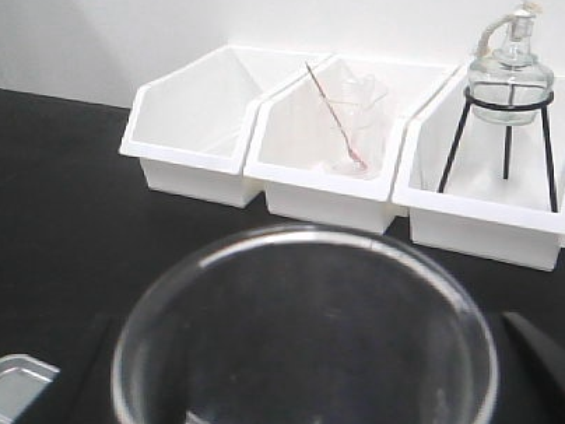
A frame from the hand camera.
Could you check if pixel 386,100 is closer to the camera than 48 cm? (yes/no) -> no
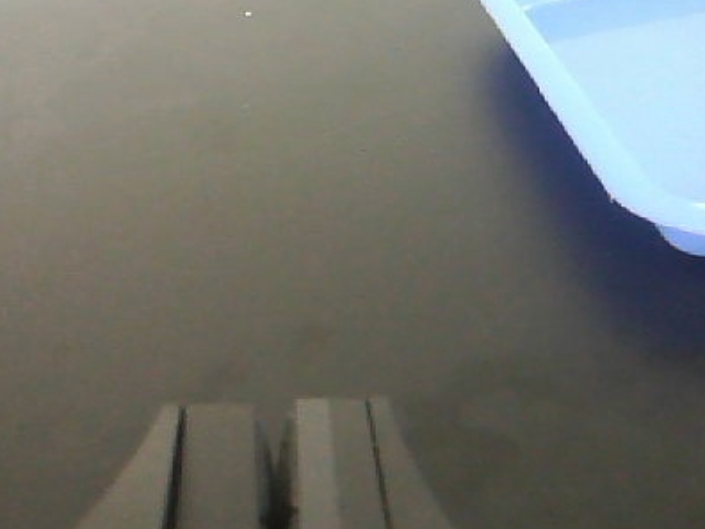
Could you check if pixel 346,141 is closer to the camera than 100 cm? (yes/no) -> yes
